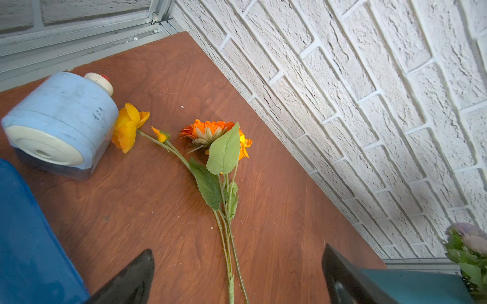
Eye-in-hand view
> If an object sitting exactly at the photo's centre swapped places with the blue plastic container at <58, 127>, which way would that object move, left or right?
left
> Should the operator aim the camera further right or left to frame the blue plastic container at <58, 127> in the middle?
left
